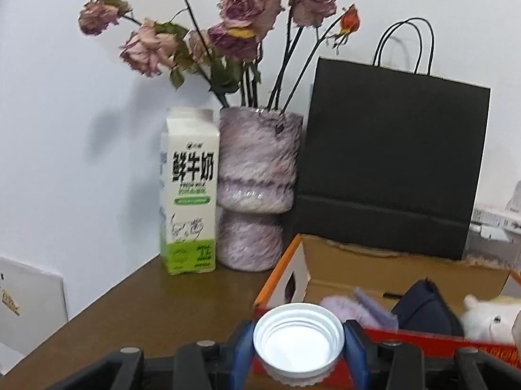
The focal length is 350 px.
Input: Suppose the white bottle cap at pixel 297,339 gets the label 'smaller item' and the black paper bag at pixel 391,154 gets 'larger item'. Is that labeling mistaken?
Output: No.
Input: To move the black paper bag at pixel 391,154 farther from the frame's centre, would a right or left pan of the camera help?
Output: Left.
